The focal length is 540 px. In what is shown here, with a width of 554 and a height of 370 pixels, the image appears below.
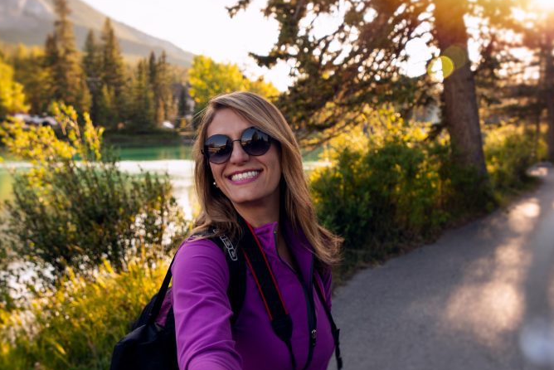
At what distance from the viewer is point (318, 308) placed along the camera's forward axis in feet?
5.51

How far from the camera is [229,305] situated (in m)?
1.42

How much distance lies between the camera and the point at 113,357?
1502 millimetres

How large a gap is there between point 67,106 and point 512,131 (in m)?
14.0

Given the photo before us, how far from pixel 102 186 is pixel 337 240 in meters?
5.11

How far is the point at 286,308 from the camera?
1.50 meters

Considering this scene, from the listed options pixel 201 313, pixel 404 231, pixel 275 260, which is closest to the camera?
pixel 201 313

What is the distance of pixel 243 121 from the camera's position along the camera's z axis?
170 cm

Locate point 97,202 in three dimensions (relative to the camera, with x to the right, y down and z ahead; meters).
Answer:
(-2.26, 0.21, 6.63)

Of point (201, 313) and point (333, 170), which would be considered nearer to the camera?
point (201, 313)

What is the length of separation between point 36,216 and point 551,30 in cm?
584

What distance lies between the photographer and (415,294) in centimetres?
559

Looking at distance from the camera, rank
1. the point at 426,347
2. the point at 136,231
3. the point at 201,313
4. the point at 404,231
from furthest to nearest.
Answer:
the point at 404,231, the point at 136,231, the point at 426,347, the point at 201,313

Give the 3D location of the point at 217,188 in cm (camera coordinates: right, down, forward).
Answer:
(-21, 1, 186)

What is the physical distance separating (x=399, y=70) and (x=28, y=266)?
639 cm

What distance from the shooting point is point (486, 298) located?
424cm

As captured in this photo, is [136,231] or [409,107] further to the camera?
[409,107]

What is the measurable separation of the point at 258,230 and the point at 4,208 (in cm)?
659

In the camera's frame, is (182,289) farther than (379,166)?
No

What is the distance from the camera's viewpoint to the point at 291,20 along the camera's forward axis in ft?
27.6

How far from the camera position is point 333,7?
883cm

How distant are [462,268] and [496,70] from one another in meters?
6.02

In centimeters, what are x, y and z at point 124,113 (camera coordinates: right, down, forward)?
(-423, -199, 1469)
